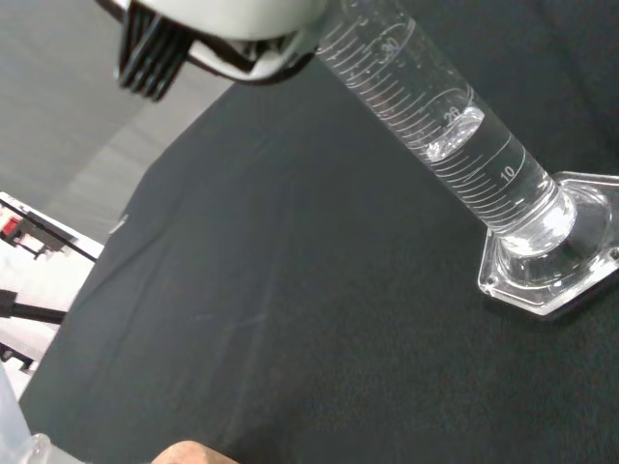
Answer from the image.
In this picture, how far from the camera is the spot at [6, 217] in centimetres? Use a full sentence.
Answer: In this image, the depth of the spot at [6, 217] is roughly 489.1 centimetres.
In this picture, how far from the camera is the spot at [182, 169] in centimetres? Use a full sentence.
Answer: In this image, the depth of the spot at [182, 169] is roughly 79.4 centimetres.
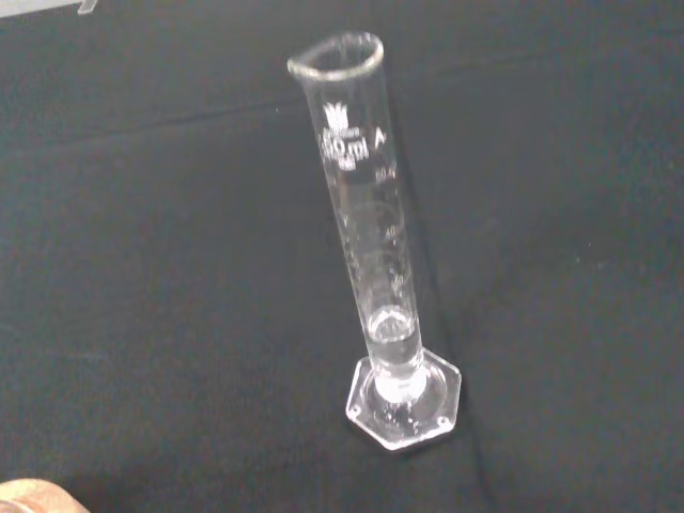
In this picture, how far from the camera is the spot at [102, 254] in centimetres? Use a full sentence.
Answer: In this image, the depth of the spot at [102, 254] is roughly 46.4 centimetres.
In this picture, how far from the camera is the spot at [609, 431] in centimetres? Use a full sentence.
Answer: In this image, the depth of the spot at [609, 431] is roughly 30.9 centimetres.
